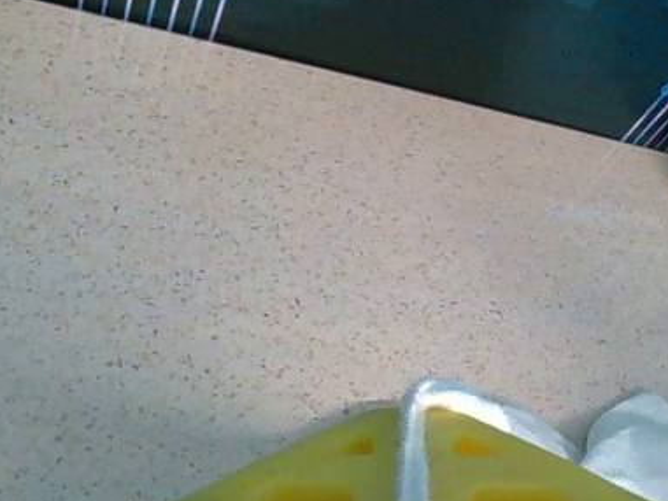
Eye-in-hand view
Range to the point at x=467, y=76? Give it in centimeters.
around 68.6 centimeters
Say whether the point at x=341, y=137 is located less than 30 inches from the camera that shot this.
yep
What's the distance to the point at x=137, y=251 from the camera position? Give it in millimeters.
around 462 millimeters
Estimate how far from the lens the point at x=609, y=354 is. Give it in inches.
around 22.3 inches
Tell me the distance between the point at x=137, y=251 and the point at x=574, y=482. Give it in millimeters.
around 421 millimeters
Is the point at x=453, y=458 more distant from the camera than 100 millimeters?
nope
